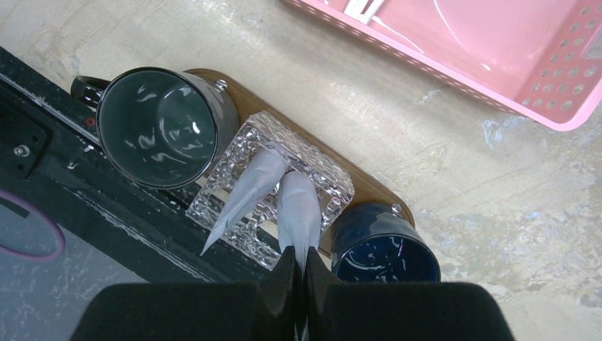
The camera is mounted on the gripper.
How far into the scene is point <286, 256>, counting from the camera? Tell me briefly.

Looks like 0.122 meters.

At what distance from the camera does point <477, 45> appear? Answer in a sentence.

The depth is 0.305 meters.

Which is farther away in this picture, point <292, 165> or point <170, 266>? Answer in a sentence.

Point <170, 266> is more distant.

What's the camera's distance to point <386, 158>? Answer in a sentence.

That's 0.340 meters.

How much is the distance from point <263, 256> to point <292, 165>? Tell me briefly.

About 0.085 meters, straight-line.

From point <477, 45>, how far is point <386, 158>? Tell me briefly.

0.142 meters

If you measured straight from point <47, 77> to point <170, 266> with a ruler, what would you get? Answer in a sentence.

I'd say 0.249 meters.

